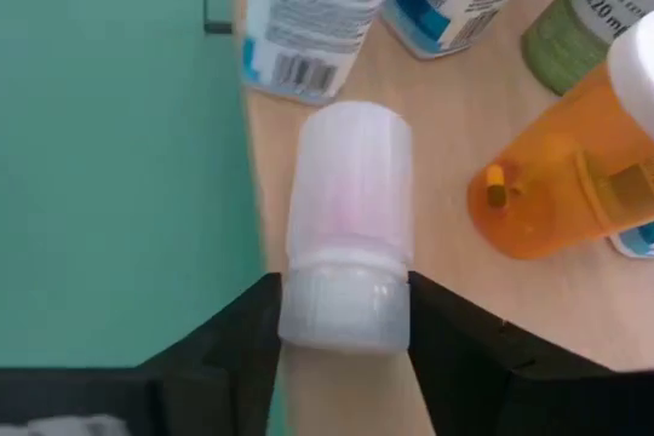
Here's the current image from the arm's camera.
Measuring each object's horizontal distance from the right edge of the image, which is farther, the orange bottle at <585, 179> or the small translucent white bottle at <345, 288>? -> The small translucent white bottle.
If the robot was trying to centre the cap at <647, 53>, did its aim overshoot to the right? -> No.
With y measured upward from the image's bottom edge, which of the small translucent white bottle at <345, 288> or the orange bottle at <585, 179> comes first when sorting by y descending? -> The orange bottle.
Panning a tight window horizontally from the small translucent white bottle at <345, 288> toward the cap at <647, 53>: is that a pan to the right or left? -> Right.
